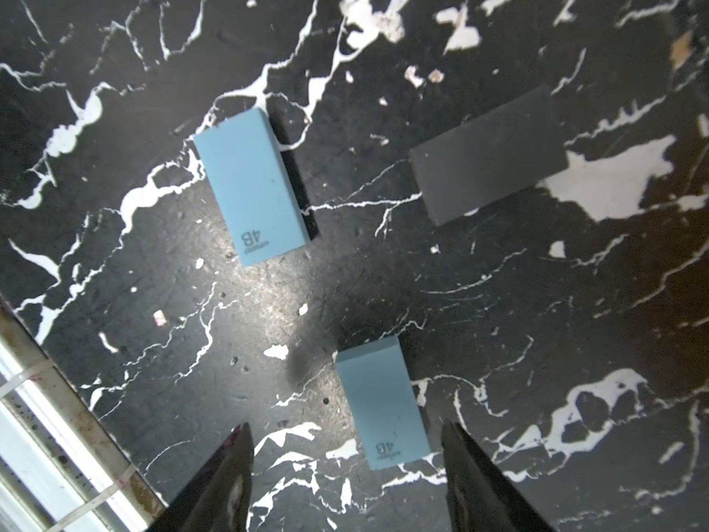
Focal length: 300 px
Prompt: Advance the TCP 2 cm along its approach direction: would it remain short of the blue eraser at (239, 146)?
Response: yes

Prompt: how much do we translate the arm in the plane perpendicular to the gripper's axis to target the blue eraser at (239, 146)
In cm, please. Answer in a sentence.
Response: Go 3.7 cm left and 7.7 cm up.

